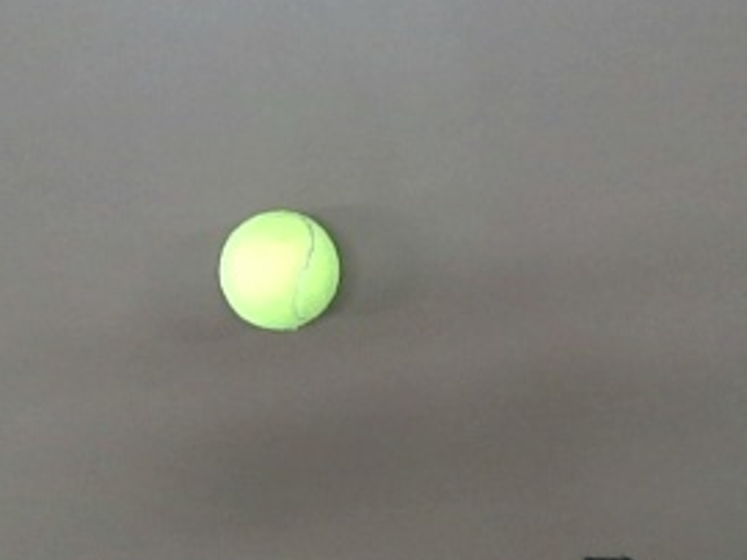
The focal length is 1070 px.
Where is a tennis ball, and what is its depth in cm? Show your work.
Location: (282, 263)
Edge pixels: (279, 211), (279, 329)
Size in pixels = 329 - 211 = 118 px
Physical size: about 6.4 cm
Distance from the camera = focal length * physical size / size in pixels = 1070 * 6.4 / 118 = 58.0 cm
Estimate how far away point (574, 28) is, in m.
0.606
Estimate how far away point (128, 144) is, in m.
0.621
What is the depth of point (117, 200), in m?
0.625
